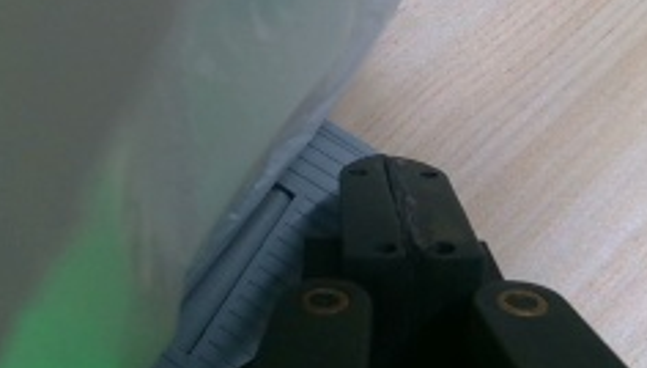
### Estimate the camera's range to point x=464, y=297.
about 0.074 metres

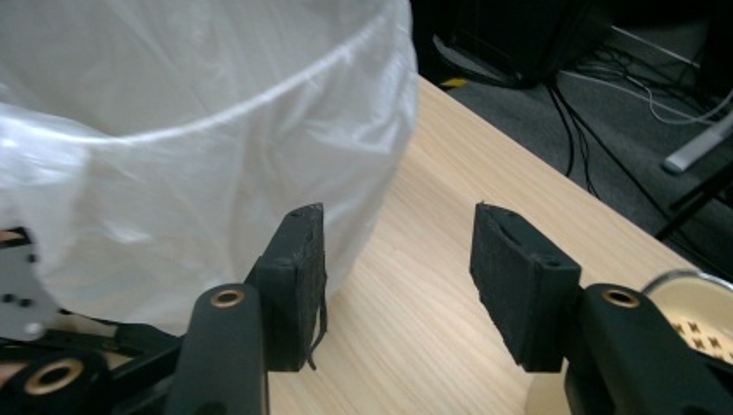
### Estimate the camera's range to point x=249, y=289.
about 0.069 metres

